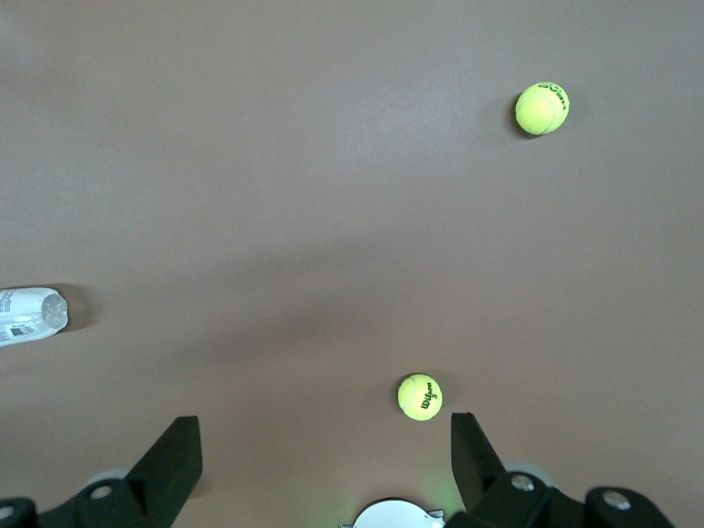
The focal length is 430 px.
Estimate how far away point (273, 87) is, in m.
0.60
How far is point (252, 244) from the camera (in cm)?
64.7
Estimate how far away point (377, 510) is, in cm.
72.1
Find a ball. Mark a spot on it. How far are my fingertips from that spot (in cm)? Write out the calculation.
Where the fingertips would meet: at (326, 420), depth ≈ 16.4 cm
Ball: at (543, 103), depth ≈ 54.8 cm
Ahead = object depth − fingertip depth = 54.8 − 16.4 = 38.4 cm
Right of the fingertips ≈ 25.6 cm
Down from the fingertips ≈ -27.0 cm
Distance = √(ahead² + right² + down²) = √(38.4² + 25.6² + (-27.0)²) = 53.5 cm
